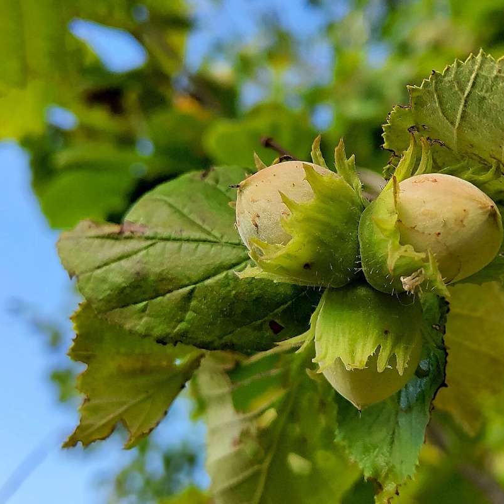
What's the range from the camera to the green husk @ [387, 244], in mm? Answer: 147
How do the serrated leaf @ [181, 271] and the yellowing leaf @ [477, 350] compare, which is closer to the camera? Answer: serrated leaf
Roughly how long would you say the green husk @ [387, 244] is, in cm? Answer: 2.4
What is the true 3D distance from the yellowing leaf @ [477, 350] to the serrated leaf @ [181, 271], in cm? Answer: 8.3
